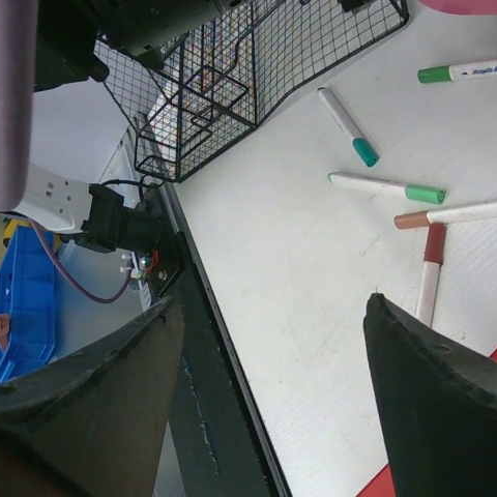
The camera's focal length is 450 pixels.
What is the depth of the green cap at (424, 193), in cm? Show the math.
True size ≈ 3.2 cm
Opposite edges: (404, 190), (444, 197)
Size in pixels = √((444 − 404)² + (197 − 190)²) = 41 px
Depth = focal length × true size / size in pixels = 450 × 3.2 / 41 = 35.1 cm
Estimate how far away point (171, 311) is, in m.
0.130
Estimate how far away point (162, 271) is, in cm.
64.4
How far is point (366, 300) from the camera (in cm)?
38.7
